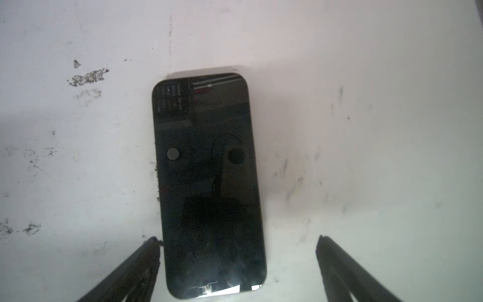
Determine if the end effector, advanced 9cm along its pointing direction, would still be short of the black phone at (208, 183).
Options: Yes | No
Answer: No
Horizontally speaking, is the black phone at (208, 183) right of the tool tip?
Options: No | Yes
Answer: No
